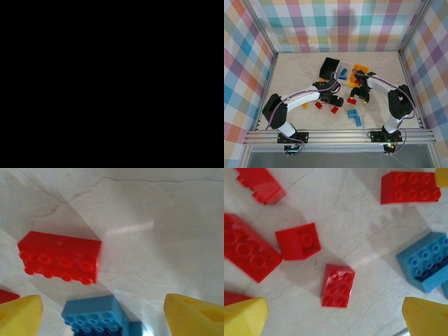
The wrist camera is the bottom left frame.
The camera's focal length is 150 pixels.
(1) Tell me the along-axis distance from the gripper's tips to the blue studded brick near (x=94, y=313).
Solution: about 0.040 m
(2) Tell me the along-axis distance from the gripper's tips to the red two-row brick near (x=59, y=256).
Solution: about 0.028 m
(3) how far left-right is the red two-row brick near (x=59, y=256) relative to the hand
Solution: left: 0.031 m
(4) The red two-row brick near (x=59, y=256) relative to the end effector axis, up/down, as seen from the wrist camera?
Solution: up: 0.016 m
